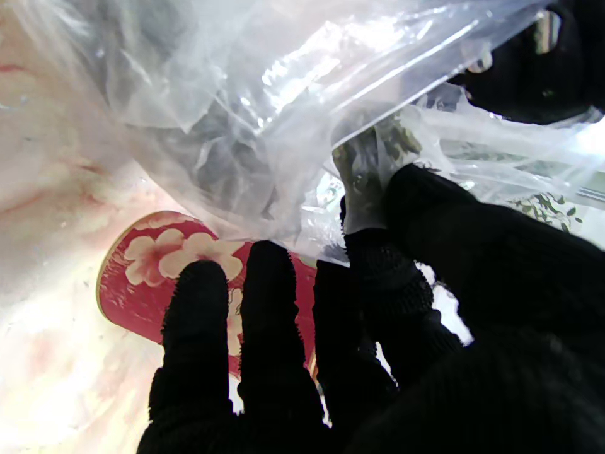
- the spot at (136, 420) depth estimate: 0.363 m
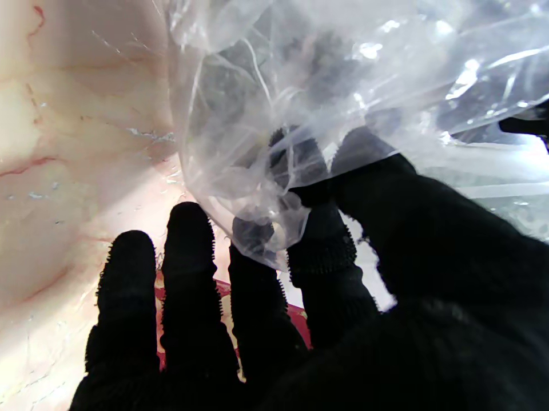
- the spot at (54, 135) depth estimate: 0.162 m
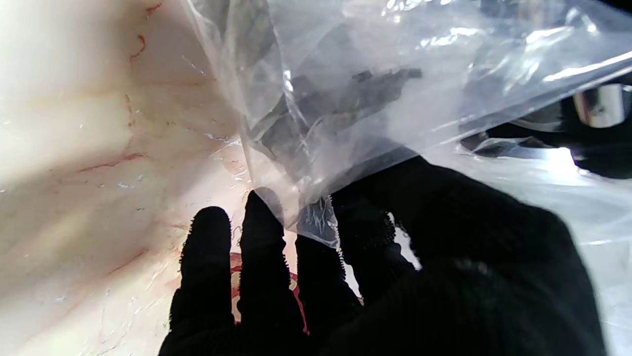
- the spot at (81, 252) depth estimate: 0.154 m
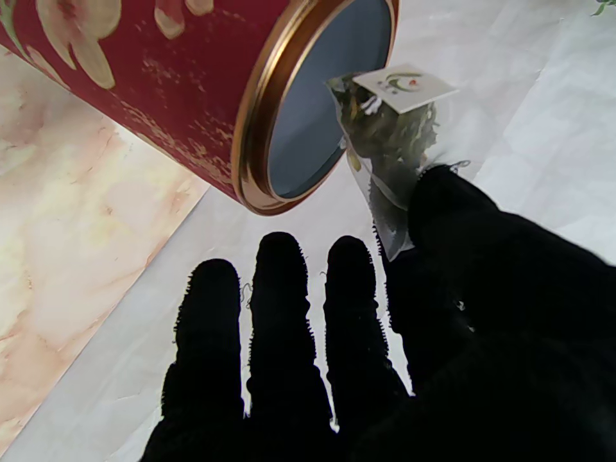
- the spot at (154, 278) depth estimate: 0.391 m
